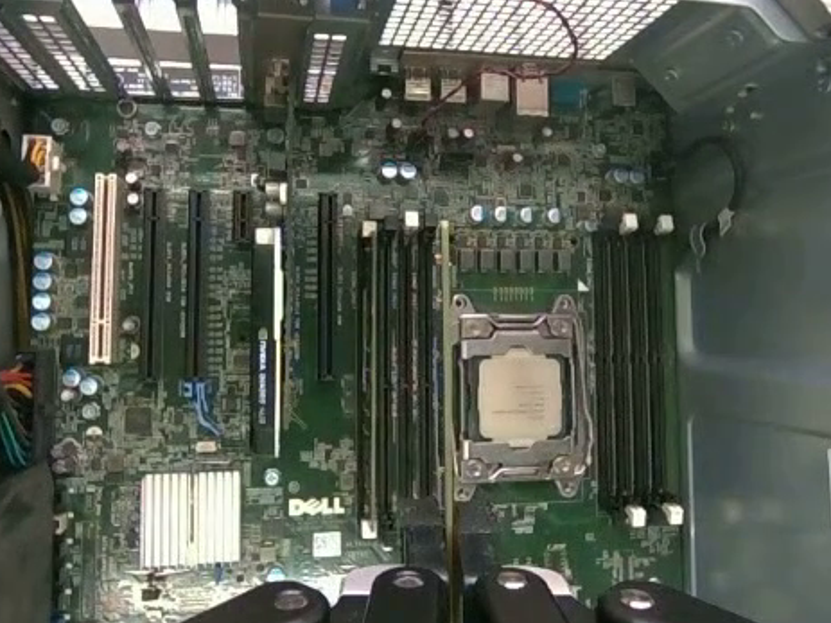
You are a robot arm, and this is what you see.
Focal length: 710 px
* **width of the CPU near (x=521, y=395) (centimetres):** 4.5
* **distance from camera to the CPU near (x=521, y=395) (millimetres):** 354
